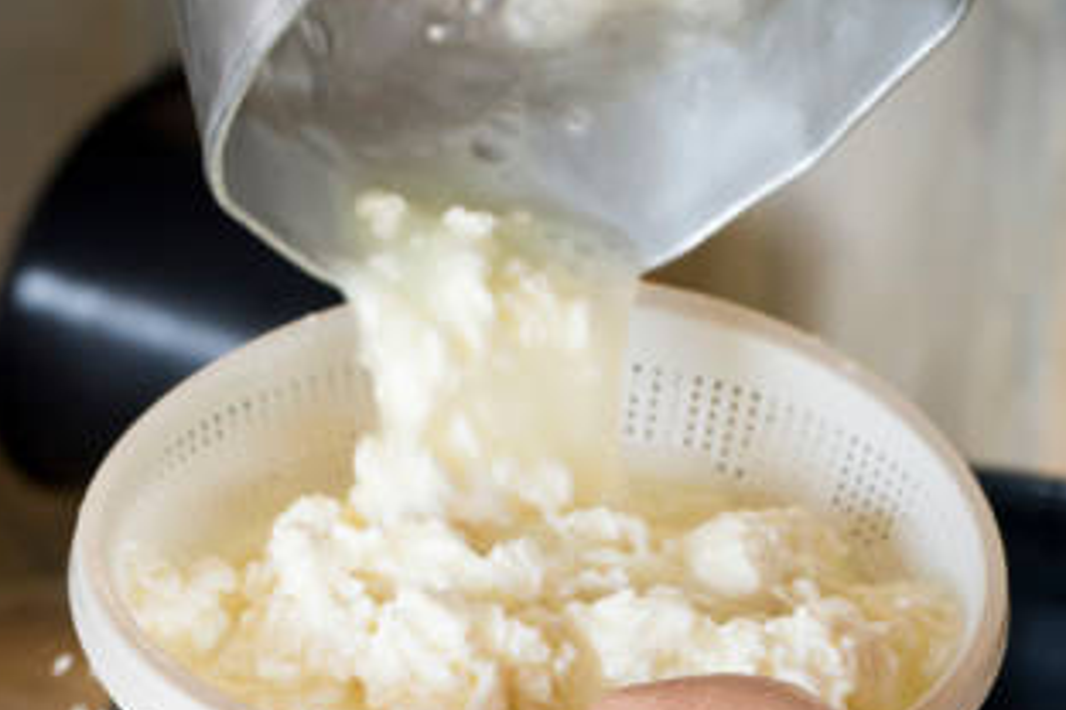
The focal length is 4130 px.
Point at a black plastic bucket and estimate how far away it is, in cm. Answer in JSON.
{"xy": [124, 288], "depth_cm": 196.6}
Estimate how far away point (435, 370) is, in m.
1.230
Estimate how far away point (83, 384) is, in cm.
199.6
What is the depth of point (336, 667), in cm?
116.4
